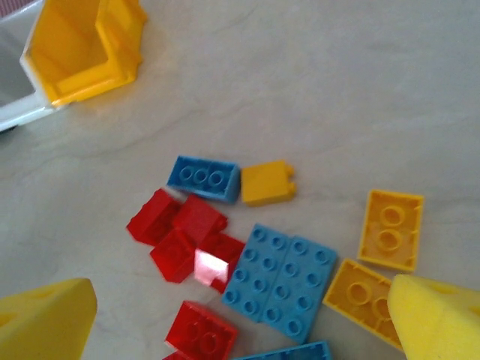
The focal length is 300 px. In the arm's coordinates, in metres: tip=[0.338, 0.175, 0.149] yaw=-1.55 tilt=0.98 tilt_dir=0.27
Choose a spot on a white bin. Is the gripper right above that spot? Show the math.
White bin: pixel (24, 100)
Going straight down, the gripper lands at: (303, 311)
Error right in the image ~ -0.344 m
Error up in the image ~ 0.271 m
Image right, in the arm's axes = (cos(yaw), sin(yaw)) = (cos(-1.55), sin(-1.55)) = (0.021, -1.000)
Image up, in the arm's axes = (-sin(yaw), cos(yaw)) = (1.000, 0.021)
Move = error right * image right + error up * image up = -0.344 * (0.021, -1.000) + 0.271 * (1.000, 0.021) = (0.264, 0.350) m
Target = tip + move = (0.338, 0.175) + (0.264, 0.350) = (0.602, 0.525) m
Length of the move = sqrt(0.264**2 + 0.350**2) = 0.438 m
Lined up (within 0.02 m)? 0.438 >= 0.02, so no
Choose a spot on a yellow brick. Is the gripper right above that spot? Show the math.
Yellow brick: pixel (265, 184)
Going straight down, the gripper lands at: (303, 311)
Error right in the image ~ -0.021 m
Error up in the image ~ 0.096 m
Image right, in the arm's axes = (cos(yaw), sin(yaw)) = (cos(-1.55), sin(-1.55)) = (0.021, -1.000)
Image up, in the arm's axes = (-sin(yaw), cos(yaw)) = (1.000, 0.021)
Move = error right * image right + error up * image up = -0.021 * (0.021, -1.000) + 0.096 * (1.000, 0.021) = (0.096, 0.023) m
Target = tip + move = (0.338, 0.175) + (0.096, 0.023) = (0.434, 0.198) m
Length of the move = sqrt(0.096**2 + 0.023**2) = 0.099 m
Lined up (within 0.02 m)? 0.099 >= 0.02, so no
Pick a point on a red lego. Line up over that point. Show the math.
Red lego: pixel (148, 226)
Going straight down, the gripper lands at: (303, 311)
Error right in the image ~ -0.123 m
Error up in the image ~ 0.070 m
Image right, in the arm's axes = (cos(yaw), sin(yaw)) = (cos(-1.55), sin(-1.55)) = (0.021, -1.000)
Image up, in the arm's axes = (-sin(yaw), cos(yaw)) = (1.000, 0.021)
Move = error right * image right + error up * image up = -0.123 * (0.021, -1.000) + 0.070 * (1.000, 0.021) = (0.067, 0.124) m
Target = tip + move = (0.338, 0.175) + (0.067, 0.124) = (0.405, 0.299) m
Length of the move = sqrt(0.067**2 + 0.124**2) = 0.141 m
Lined up before moving (within 0.02 m)? 0.141 >= 0.02, so no
